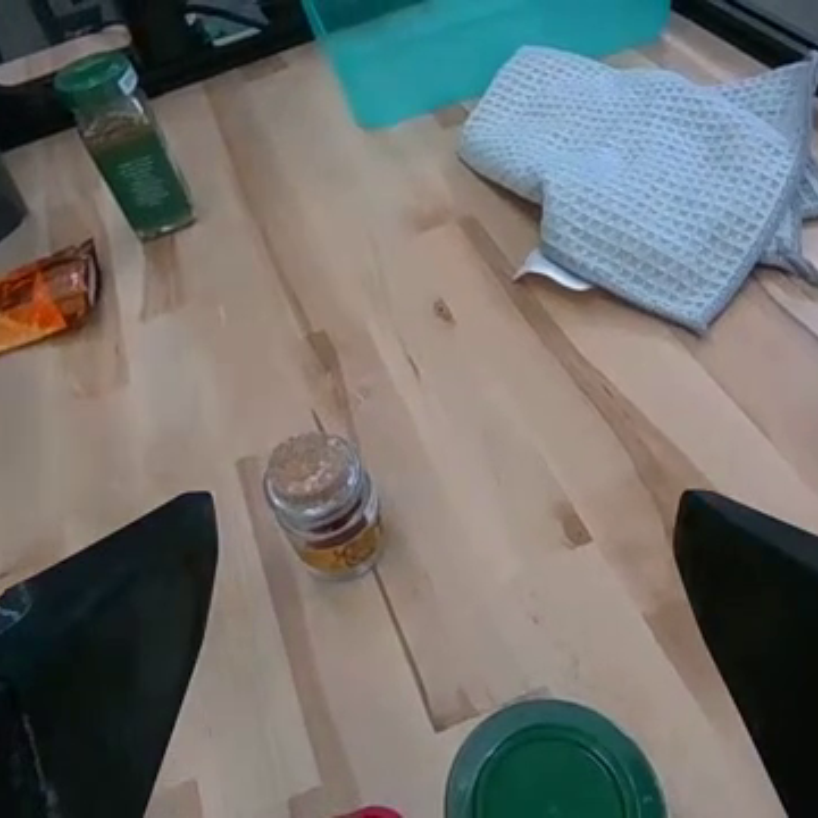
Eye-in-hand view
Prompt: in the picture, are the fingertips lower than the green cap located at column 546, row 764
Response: no

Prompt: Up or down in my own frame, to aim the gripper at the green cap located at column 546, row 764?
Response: down

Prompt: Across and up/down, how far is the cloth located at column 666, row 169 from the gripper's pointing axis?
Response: right by 14 cm and up by 4 cm

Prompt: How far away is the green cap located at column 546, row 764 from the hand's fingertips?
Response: 8 cm

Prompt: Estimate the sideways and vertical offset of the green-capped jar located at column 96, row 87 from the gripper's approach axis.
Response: left by 18 cm and up by 8 cm

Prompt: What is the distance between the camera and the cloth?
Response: 40 cm

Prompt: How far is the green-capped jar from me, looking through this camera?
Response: 42 cm

